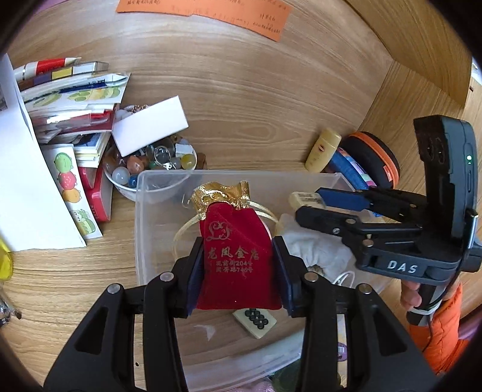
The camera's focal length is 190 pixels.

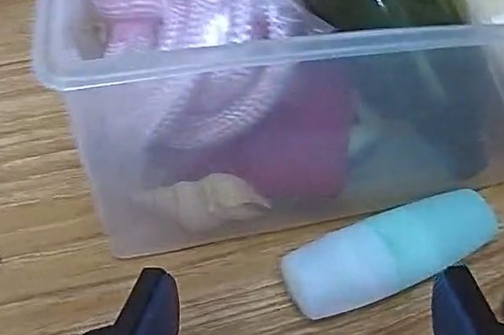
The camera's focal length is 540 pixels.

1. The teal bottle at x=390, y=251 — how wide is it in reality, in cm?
around 2.4 cm
